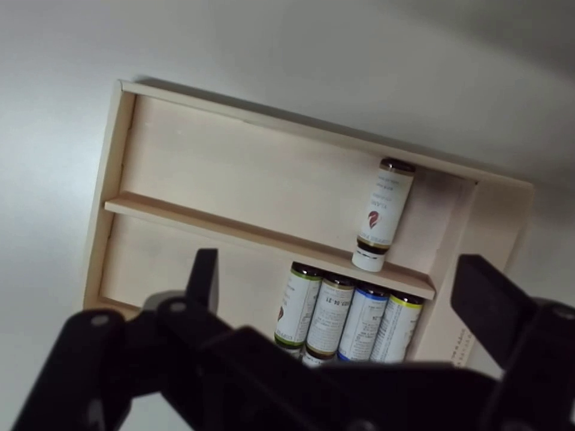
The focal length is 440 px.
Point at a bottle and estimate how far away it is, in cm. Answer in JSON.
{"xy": [396, 171], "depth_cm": 29.4}
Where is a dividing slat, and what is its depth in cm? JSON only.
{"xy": [151, 210], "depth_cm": 32.4}
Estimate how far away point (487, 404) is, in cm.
7.6
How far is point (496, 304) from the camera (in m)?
0.133
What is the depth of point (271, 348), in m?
0.092
